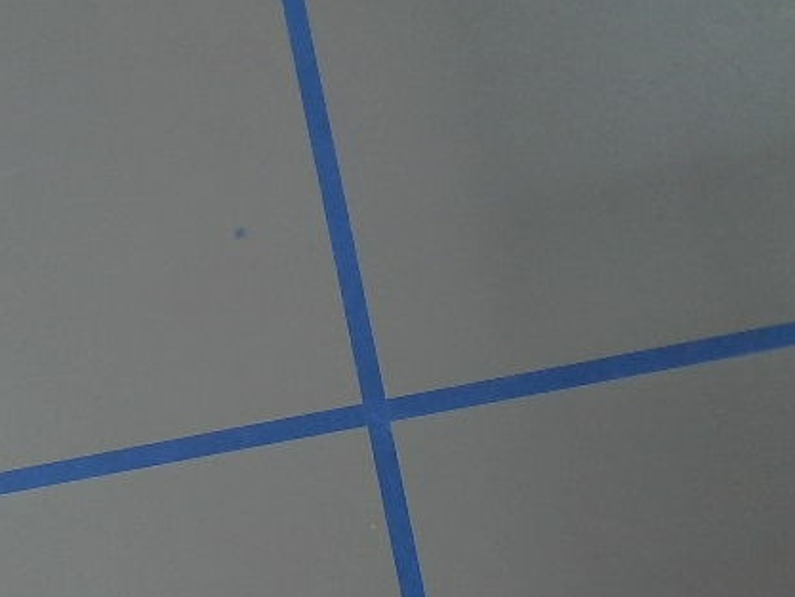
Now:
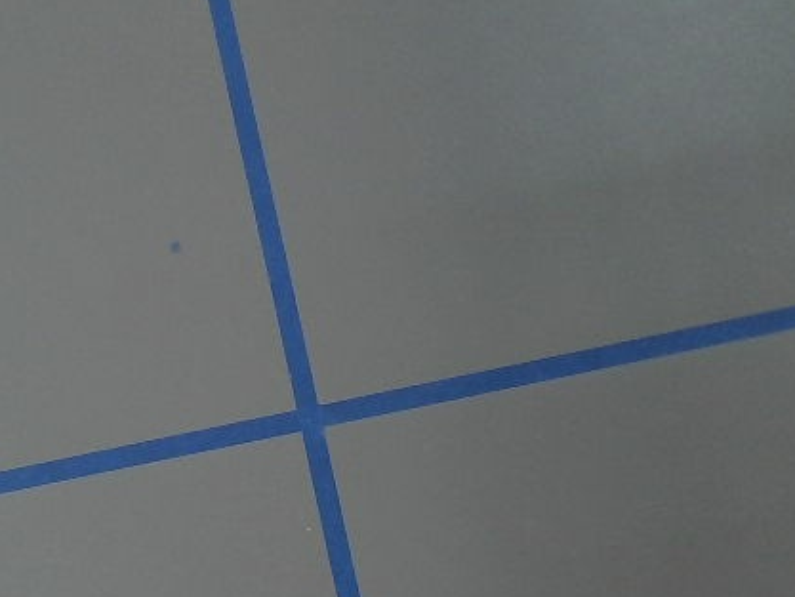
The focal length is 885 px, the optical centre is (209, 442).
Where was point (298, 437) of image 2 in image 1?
[363, 432]
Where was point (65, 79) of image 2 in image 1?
[129, 59]
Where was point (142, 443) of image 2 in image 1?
[203, 435]
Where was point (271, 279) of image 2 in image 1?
[339, 268]
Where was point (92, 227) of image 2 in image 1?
[155, 213]
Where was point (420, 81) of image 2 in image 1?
[496, 65]
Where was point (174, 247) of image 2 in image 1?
[239, 233]
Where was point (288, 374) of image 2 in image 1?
[355, 367]
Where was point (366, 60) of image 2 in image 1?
[441, 42]
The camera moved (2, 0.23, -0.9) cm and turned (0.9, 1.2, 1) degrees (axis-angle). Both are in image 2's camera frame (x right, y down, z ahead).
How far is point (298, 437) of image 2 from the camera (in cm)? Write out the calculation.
Match in image 1: (363, 432)
Lens distortion: small
With the camera's turn undone = (363, 432) rotated by (-0.9, -1.2, -1) degrees = (344, 443)
Parallax in x = 344 - 298 = 46 px
Pixels from centre = 344 - 209 = 135 px
Depth = (focal length * move right - pixels from centre * move ahead) / parallax = (885 * 2 - 135 * (-0.9)) / 46 = (1770 - (-121.5)) / 46 = 1891.5 / 46 = 41.1 cm
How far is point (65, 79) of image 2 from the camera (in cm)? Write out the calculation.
Match in image 1: (129, 59)
Lens distortion: small
With the camera's turn undone = (129, 59) rotated by (-0.9, -1.2, -1) degrees = (104, 76)
Parallax in x = 104 - 65 = 39 px
Pixels from centre = 104 - 209 = -105 px
Depth = (focal length * move right - pixels from centre * move ahead) / parallax = (885 * 2 - (-105) * (-0.9)) / 39 = (1770 - 94.5) / 39 = 1675.5 / 39 = 43.0 cm
